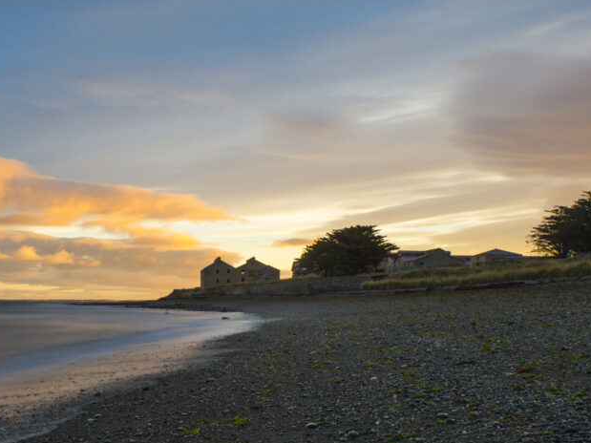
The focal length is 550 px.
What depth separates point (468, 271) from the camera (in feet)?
165

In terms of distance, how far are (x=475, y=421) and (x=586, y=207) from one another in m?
73.0

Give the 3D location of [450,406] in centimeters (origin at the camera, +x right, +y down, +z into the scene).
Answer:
(197, 244, 770)

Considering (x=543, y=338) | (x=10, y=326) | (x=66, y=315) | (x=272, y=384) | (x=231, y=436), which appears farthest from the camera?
(x=66, y=315)

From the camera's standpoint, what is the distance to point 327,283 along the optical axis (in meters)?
76.1

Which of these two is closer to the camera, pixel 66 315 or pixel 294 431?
pixel 294 431

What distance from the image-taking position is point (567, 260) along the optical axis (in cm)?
4472

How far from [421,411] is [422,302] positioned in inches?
1041

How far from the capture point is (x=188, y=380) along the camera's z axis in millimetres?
11729

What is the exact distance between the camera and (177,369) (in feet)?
45.9

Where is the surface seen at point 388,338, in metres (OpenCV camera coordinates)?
(2.47, 3.28, 16.02)

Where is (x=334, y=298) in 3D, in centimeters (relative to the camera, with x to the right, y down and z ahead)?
(371, 799, 5832)

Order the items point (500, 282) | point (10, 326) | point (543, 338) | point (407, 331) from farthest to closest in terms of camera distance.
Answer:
point (10, 326), point (500, 282), point (407, 331), point (543, 338)

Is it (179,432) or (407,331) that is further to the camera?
(407,331)

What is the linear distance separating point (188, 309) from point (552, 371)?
6475cm

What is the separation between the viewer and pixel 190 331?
30040 mm

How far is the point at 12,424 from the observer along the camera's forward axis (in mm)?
8587

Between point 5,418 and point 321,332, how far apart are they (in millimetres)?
12796

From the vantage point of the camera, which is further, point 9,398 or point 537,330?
point 537,330

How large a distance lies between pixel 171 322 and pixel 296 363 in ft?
104

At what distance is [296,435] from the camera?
6946mm

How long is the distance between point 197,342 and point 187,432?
15.4 meters

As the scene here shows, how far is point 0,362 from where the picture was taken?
20.4 metres
